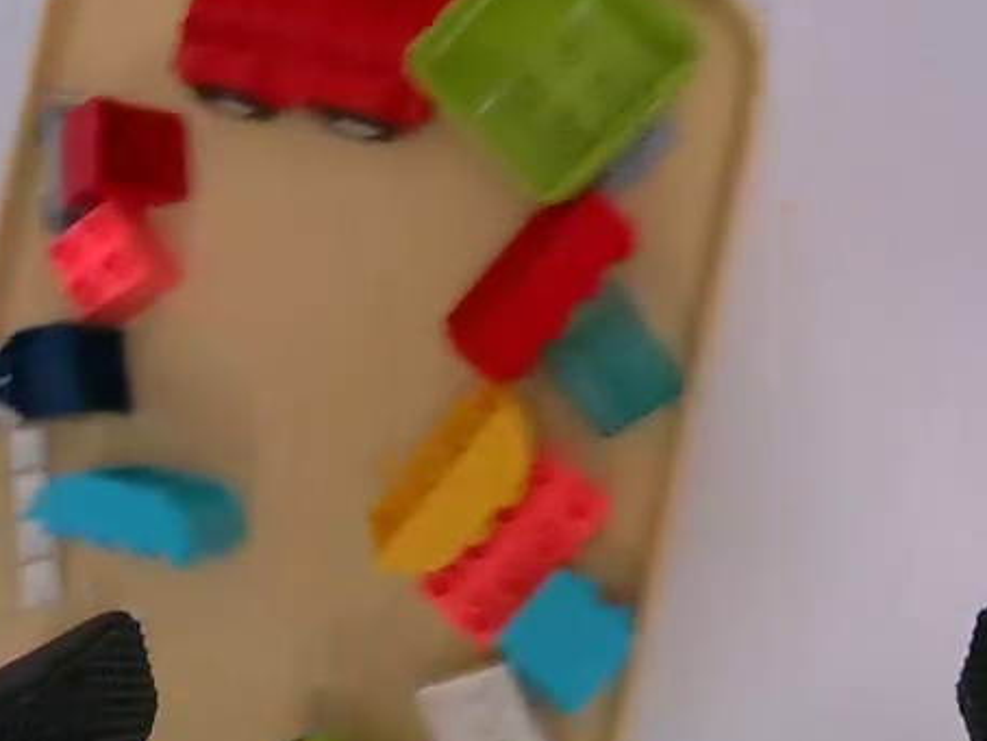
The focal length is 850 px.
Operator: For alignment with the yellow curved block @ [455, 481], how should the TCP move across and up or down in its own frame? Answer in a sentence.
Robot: It's 30 millimeters to the left and 74 millimeters down in the gripper's frame.
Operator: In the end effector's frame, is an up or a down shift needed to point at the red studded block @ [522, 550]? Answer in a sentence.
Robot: In the gripper's own frame, pointing straight at the red studded block @ [522, 550] requires the gripper to move down.
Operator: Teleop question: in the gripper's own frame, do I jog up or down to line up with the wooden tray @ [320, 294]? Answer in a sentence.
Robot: In gripper coordinates, the vertical direction toward the wooden tray @ [320, 294] is down.
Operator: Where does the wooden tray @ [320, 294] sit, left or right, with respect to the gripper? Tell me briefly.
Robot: The wooden tray? left.
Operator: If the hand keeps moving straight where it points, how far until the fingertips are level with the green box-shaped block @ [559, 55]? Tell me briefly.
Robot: Around 195 millimeters to go.
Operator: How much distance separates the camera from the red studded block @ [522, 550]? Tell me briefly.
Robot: Looks like 266 millimeters.
